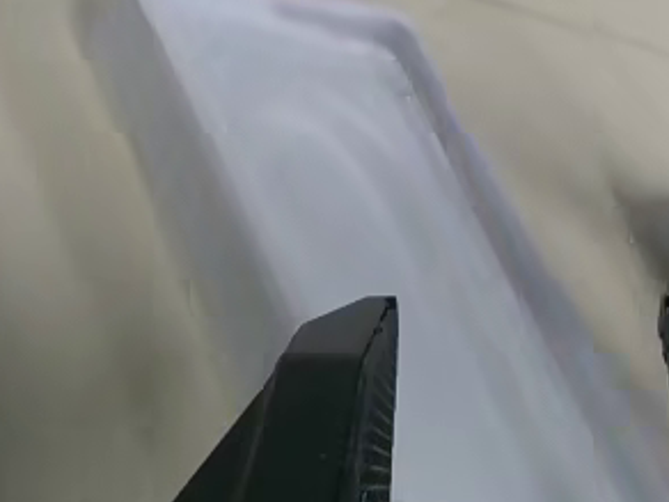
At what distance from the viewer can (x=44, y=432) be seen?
5.25 inches

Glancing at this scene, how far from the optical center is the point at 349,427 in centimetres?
7.1

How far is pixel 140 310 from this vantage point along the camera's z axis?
6.14 inches

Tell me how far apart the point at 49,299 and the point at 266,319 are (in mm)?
34

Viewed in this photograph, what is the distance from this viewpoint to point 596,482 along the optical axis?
20.6 cm

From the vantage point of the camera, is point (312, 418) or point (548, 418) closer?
point (312, 418)

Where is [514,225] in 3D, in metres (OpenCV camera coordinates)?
(0.047, -0.007, 0.233)

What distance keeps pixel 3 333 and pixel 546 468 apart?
0.12m

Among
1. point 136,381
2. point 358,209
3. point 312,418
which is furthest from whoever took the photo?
point 358,209

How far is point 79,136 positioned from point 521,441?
111 mm

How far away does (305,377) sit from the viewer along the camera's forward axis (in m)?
0.08

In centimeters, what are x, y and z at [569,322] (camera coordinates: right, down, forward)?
(6.2, 1.9, 23.2)

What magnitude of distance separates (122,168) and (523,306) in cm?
10.6

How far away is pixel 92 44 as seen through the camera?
0.18m

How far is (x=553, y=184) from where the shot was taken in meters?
0.29

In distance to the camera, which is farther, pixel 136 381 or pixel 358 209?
pixel 358 209

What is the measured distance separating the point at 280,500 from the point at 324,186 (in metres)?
0.14

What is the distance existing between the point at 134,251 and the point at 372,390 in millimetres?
89

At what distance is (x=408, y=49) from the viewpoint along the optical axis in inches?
9.68

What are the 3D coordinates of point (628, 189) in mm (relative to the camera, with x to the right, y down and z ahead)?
(114, -24, 338)

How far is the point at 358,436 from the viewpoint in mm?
72

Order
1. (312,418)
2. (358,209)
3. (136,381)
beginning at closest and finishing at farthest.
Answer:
(312,418), (136,381), (358,209)
